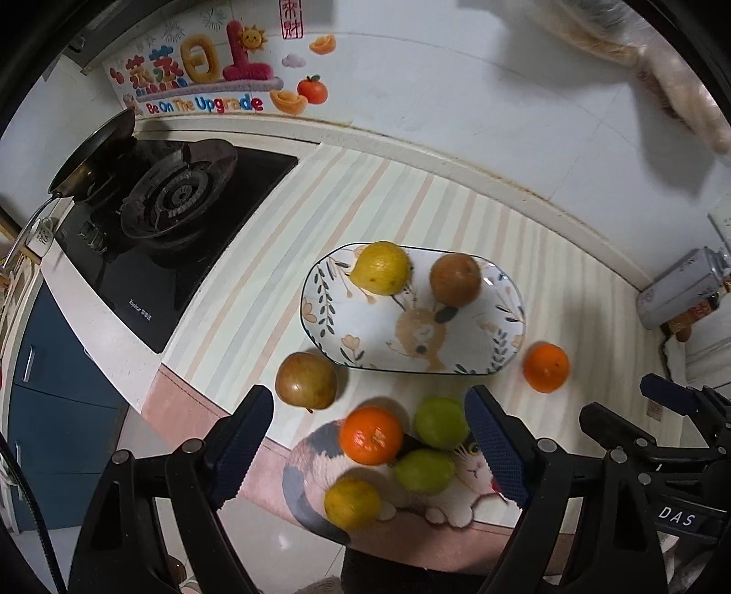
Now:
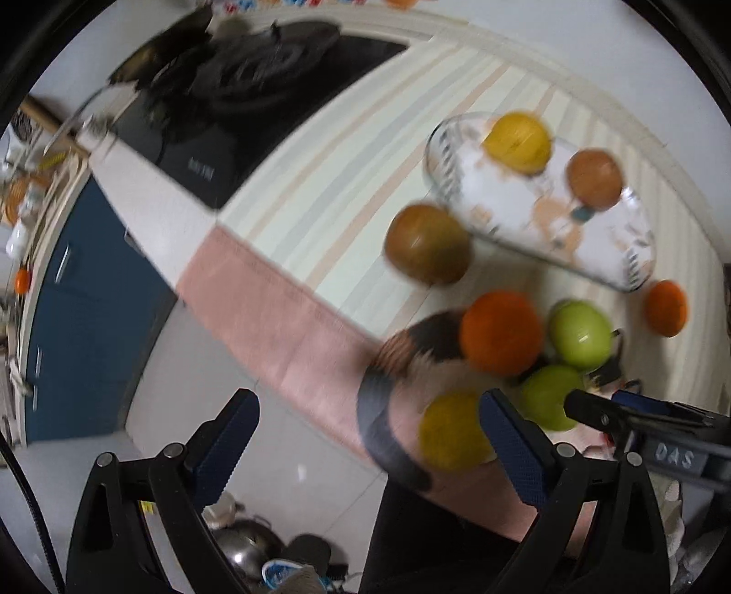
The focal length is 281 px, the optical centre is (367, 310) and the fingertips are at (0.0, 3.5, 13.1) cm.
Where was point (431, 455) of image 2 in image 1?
[341, 519]
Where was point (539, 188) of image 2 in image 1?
[403, 302]
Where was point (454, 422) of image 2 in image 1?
[351, 496]
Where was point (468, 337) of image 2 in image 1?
[345, 442]
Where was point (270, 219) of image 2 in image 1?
[200, 362]
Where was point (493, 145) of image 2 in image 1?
[356, 279]
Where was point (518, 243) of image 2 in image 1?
[382, 361]
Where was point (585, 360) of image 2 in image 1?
[443, 443]
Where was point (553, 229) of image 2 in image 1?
[415, 338]
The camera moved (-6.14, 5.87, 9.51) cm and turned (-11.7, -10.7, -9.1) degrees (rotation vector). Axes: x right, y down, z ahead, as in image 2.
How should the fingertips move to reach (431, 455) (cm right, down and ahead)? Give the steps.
Match in image 1: (341, 519)
Lens distortion: too large to triangulate
Depth by eye: about 16.9 cm
Right of the camera: about 4.4 cm
Down from the camera: about 9.8 cm
Offset = (right, down, depth) - fingertips = (4.4, 9.8, 16.9) - (0.0, 3.5, 13.1) = (4.4, 6.3, 3.8) cm
Would closing now pinch that exact spot? no
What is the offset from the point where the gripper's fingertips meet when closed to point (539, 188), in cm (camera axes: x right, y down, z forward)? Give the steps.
Match in image 1: (403, 302)
Lens distortion: too large to triangulate
Depth by eye: about 22.9 cm
Right of the camera: about 17.6 cm
Down from the camera: about -12.6 cm
Offset = (right, down, depth) - fingertips = (17.6, -12.6, 22.9) - (0.0, 3.5, 13.1) = (17.6, -16.1, 9.8) cm
Would closing now pinch that exact spot? no
